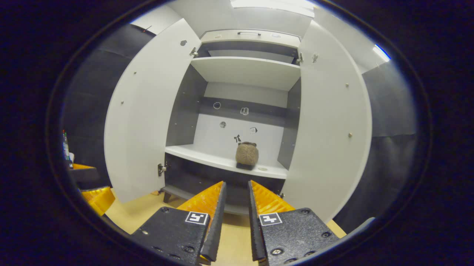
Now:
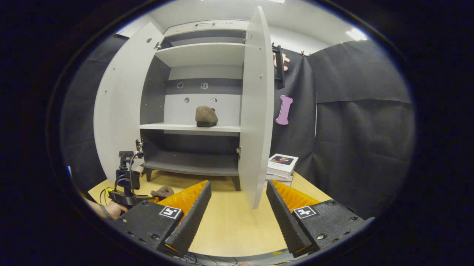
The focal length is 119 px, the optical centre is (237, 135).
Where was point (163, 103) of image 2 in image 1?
[195, 123]
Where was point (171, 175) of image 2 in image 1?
hidden
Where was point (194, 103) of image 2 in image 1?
[231, 131]
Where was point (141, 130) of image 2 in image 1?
[166, 154]
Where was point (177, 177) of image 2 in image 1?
hidden
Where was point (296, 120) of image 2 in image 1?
hidden
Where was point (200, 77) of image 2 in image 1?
[241, 100]
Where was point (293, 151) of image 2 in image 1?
hidden
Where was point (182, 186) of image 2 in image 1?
hidden
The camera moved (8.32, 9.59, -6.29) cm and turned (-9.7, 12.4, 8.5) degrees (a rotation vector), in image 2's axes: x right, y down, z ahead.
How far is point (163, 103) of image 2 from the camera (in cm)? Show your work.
Same point in image 1: (195, 123)
Lens distortion: too large to triangulate
Depth ≈ 63.7 cm
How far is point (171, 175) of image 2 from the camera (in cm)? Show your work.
Same point in image 1: hidden, so can't triangulate
Depth ≈ 56.3 cm
